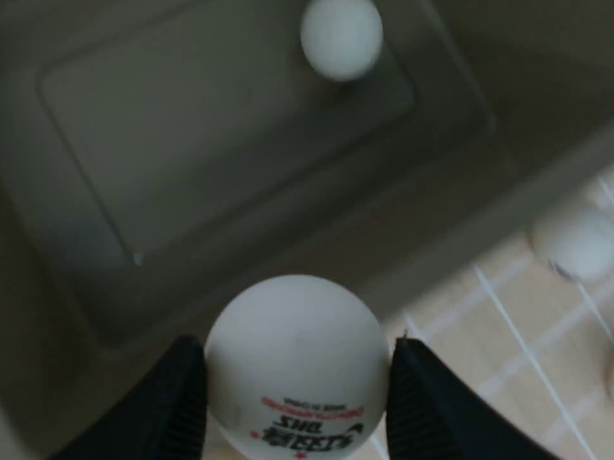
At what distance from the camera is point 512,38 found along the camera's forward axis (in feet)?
0.979

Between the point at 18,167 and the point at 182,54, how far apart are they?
0.095m

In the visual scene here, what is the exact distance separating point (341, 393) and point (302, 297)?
0.75 inches

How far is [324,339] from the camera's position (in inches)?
4.14

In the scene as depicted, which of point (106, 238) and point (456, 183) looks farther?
point (456, 183)

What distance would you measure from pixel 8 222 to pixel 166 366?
0.597 ft

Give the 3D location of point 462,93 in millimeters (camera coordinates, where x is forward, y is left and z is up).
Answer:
(325, -86, 76)

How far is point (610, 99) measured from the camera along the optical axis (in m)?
0.263

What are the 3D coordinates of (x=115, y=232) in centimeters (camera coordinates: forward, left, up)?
(26.4, 8.9, -0.1)

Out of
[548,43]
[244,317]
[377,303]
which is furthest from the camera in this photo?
[548,43]

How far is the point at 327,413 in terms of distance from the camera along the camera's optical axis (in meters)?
0.103

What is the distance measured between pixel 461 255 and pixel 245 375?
12.5 centimetres

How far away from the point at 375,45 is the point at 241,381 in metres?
0.221

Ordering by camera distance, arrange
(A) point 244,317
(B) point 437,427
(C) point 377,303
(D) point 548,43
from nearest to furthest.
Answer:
(B) point 437,427 → (A) point 244,317 → (C) point 377,303 → (D) point 548,43

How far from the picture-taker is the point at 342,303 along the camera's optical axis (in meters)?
0.113

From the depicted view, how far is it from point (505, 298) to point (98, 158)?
0.219 metres

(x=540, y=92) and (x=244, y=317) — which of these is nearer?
(x=244, y=317)

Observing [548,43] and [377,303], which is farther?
[548,43]

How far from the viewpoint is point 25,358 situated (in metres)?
0.195

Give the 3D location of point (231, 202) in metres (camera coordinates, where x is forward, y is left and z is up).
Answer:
(0.281, 0.037, 0.014)

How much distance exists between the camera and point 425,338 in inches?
11.66

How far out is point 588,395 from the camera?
314mm

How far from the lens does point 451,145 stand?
31.8 centimetres
